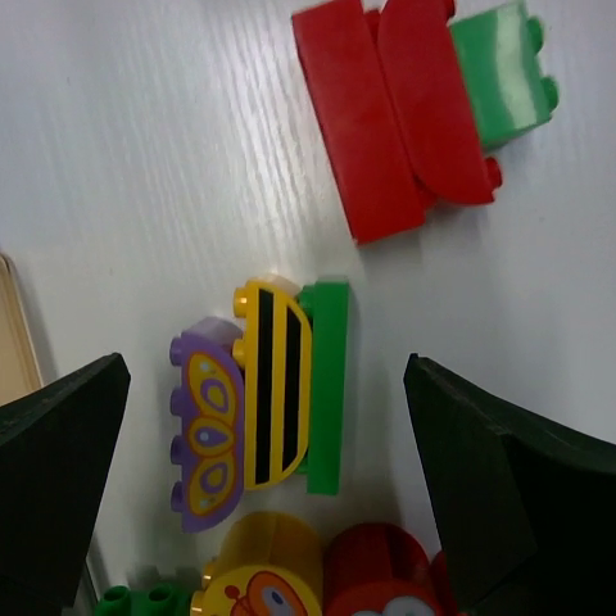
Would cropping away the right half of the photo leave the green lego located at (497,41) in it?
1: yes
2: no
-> 2: no
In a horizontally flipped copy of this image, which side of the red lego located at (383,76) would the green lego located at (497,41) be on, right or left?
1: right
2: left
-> 2: left
